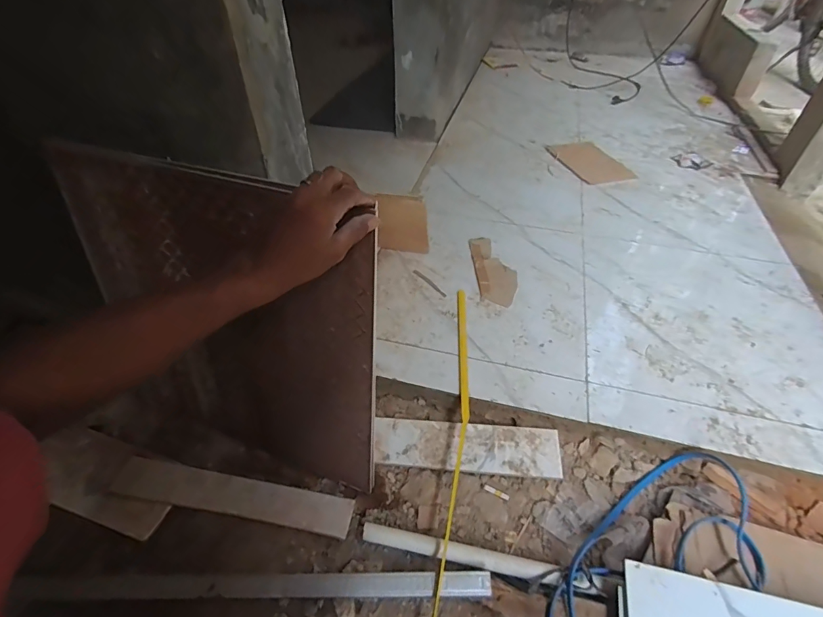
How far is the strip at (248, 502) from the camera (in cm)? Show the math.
Endpoints: (119, 473), (350, 519)
True size ≈ 38.3 cm
Size in the image = √((350 - 119)² + (519 - 473)²) = 236 px
Focal length ≈ 420 px
Distance from the camera = focal length · true size / size in the image = 420 · 38.3 / 236 = 68.2 cm
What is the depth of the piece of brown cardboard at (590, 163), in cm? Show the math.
Endpoints: (545, 147), (636, 177)
True size ≈ 33.0 cm
Size in the image = √((636 - 545)² + (177 - 147)²) = 96 px
Distance from the camera = focal length · true size / size in the image = 420 · 33.0 / 96 = 144.4 cm
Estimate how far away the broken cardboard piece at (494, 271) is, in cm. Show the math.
Endpoints: (487, 238), (503, 307)
True size ≈ 17.0 cm
Size in the image = √((503 - 487)² + (307 - 238)²) = 71 px
Distance from the camera = focal length · true size / size in the image = 420 · 17.0 / 71 = 100.6 cm
